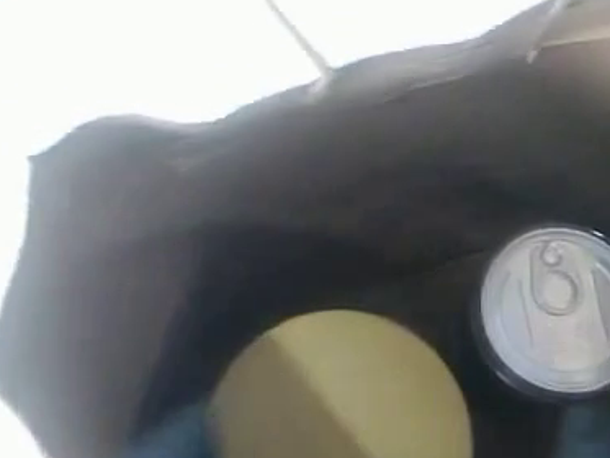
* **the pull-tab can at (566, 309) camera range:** 12 in
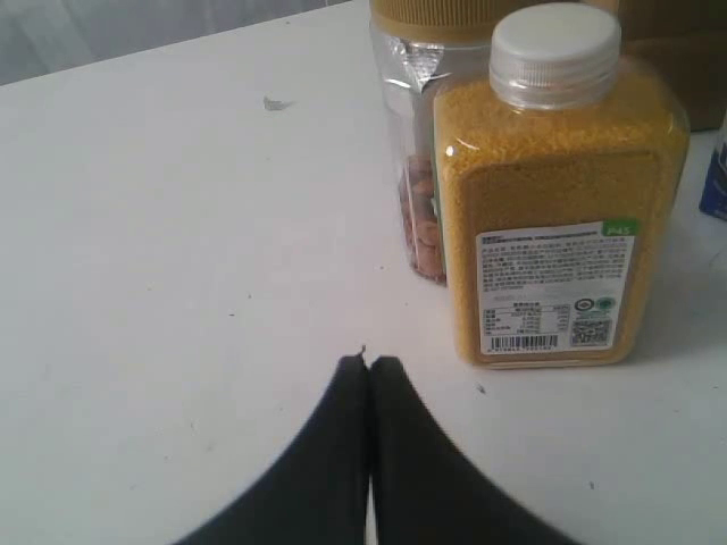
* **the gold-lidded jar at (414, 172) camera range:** 11 in
